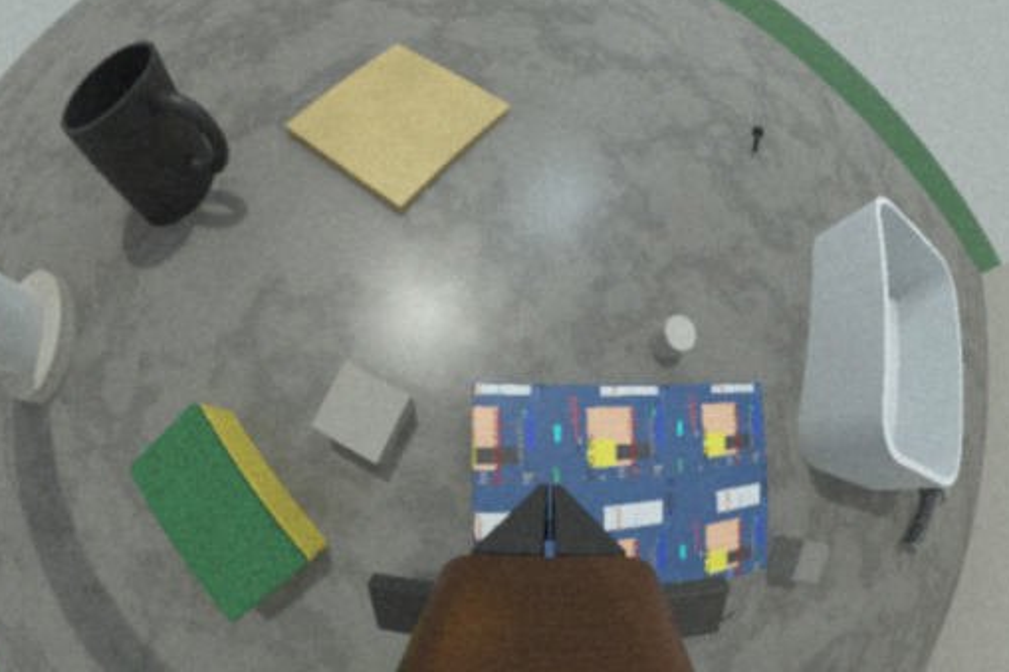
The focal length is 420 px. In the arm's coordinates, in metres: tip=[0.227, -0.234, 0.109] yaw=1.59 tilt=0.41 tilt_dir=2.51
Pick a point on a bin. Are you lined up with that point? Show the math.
Bin: pixel (861, 355)
Where the gripper would land: (527, 491)
Offset right in the picture ≈ 0.211 m
Offset up in the picture ≈ 0.067 m
Picture right, in the arm's axes = (cos(yaw), sin(yaw)) = (cos(1.59), sin(1.59)) = (-0.019, 1.000)
Picture up, in the arm's axes = (-sin(yaw), cos(yaw)) = (-1.000, -0.019)
Move = offset right × picture right + offset up × picture up = 0.211 × (-0.019, 1.000) + 0.067 × (-1.000, -0.019) = (-0.071, 0.210) m
Goal = tip + move = (0.227, -0.234) + (-0.071, 0.210) = (0.156, -0.024) m
Length of the move = √((-0.071)² + 0.210²) = 0.222 m
Lined up (within 0.02 m)? 0.222 ≥ 0.02, so no
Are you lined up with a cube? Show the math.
Cube: pixel (363, 413)
Where the gripper would land: (527, 491)
Offset right in the picture ≈ -0.076 m
Offset up in the picture ≈ 0.032 m
Picture right, in the arm's axes = (cos(yaw), sin(yaw)) = (cos(1.59), sin(1.59)) = (-0.019, 1.000)
Picture up, in the arm's axes = (-sin(yaw), cos(yaw)) = (-1.000, -0.019)
Move = offset right × picture right + offset up × picture up = -0.076 × (-0.019, 1.000) + 0.032 × (-1.000, -0.019) = (-0.031, -0.077) m
Goal = tip + move = (0.227, -0.234) + (-0.031, -0.077) = (0.196, -0.311) m
Length of the move = √((-0.031)² + (-0.077)²) = 0.083 m
Lined up (within 0.02 m)? 0.083 ≥ 0.02, so no
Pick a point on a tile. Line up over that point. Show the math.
Tile: pixel (397, 123)
Where the gripper would land: (527, 491)
Offset right in the picture ≈ -0.090 m
Offset up in the picture ≈ 0.213 m
Picture right, in the arm's axes = (cos(yaw), sin(yaw)) = (cos(1.59), sin(1.59)) = (-0.019, 1.000)
Picture up, in the arm's axes = (-sin(yaw), cos(yaw)) = (-1.000, -0.019)
Move = offset right × picture right + offset up × picture up = -0.090 × (-0.019, 1.000) + 0.213 × (-1.000, -0.019) = (-0.211, -0.094) m
Goal = tip + move = (0.227, -0.234) + (-0.211, -0.094) = (0.016, -0.328) m
Length of the move = √((-0.211)² + (-0.094)²) = 0.231 m
Lined up already (within 0.02 m)? 0.231 ≥ 0.02, so no
